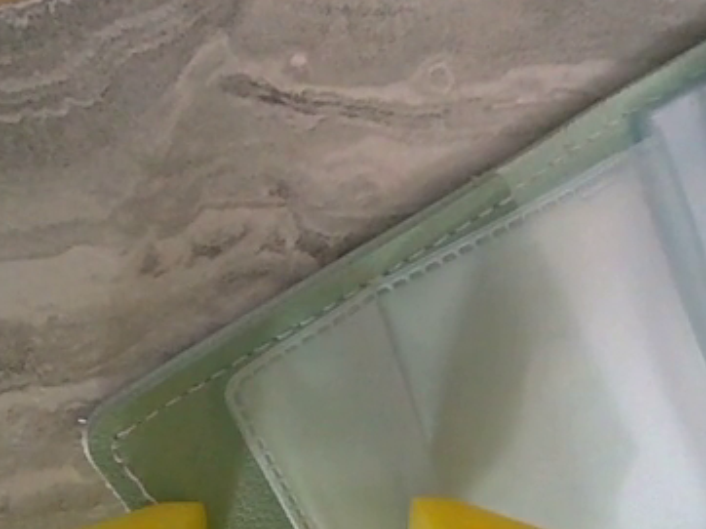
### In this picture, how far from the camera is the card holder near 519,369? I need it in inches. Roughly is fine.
roughly 4 inches

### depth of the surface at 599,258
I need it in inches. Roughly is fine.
roughly 4 inches

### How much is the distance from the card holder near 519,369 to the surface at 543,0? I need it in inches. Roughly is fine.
roughly 2 inches

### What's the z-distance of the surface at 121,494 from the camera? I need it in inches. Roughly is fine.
roughly 4 inches

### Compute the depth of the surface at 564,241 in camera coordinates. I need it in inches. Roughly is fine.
roughly 4 inches

